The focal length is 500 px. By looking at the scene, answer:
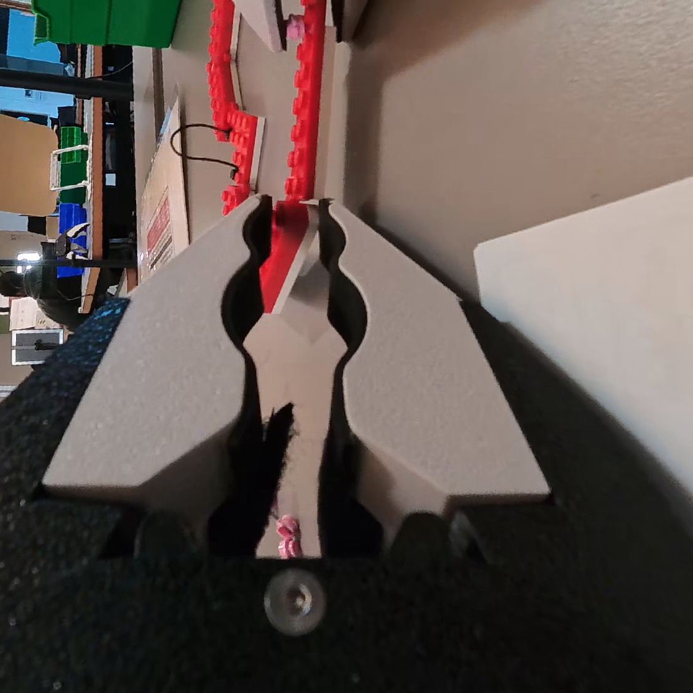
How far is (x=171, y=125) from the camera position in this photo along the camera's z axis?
34.9 cm

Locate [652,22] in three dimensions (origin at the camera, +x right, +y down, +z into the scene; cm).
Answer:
(4.6, -4.9, 7.2)

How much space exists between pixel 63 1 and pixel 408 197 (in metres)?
0.34

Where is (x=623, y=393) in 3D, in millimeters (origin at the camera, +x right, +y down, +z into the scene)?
(42, 6, 85)

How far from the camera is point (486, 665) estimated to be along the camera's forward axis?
0.176 ft

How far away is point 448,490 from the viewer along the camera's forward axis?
0.07 m

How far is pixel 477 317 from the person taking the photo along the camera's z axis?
95 mm

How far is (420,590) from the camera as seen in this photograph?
57 mm

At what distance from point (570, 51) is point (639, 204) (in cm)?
3.0

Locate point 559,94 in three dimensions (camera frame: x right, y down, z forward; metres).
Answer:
(0.037, -0.045, 0.087)

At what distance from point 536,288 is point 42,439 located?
0.278 feet

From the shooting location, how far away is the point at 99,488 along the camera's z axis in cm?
6.5

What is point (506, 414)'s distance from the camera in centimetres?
8.0

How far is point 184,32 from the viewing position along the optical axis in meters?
0.32

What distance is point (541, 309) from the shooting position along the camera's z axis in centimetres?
9.6
